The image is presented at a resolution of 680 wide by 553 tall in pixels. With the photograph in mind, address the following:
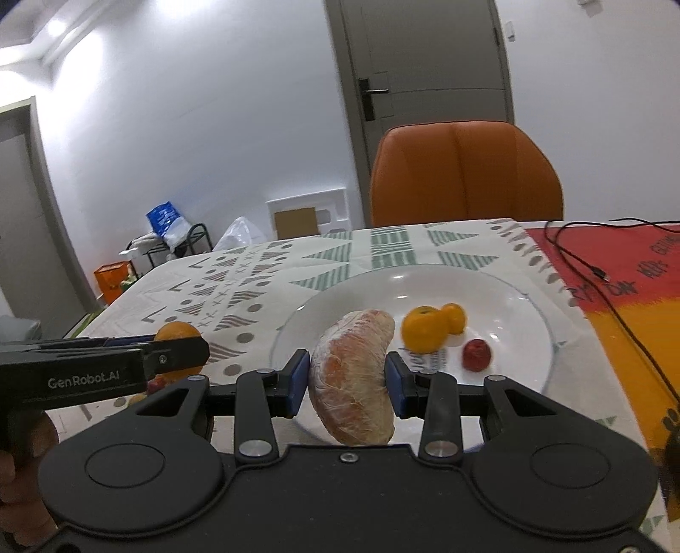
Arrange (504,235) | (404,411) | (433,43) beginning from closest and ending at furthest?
(404,411)
(504,235)
(433,43)

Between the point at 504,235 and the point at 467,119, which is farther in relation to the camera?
the point at 467,119

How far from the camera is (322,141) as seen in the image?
155.1cm

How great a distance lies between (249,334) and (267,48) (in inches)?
65.30

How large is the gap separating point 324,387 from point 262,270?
35.6cm

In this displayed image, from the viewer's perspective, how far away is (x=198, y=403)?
0.235 feet

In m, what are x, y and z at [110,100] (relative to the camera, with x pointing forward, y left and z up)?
(1.444, 1.644, 1.241)

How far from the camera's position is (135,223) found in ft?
6.216

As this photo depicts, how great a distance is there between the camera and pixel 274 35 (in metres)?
1.270

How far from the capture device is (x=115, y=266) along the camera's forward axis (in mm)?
1930

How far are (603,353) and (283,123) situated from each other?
1.701 meters

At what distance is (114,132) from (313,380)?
241.0cm

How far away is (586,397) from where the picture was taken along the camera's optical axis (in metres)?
0.165

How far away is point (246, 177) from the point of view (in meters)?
1.687

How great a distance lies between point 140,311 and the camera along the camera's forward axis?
1.332 ft

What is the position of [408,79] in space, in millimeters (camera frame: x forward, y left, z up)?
(1341, -297, 1007)

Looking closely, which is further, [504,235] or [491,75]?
[491,75]

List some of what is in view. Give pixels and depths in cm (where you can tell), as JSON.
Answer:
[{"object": "black cable", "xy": [595, 272]}, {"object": "peeled pomelo segment", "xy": [353, 379], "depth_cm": 11.7}, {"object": "red fruit", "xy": [477, 355], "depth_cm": 21.0}]
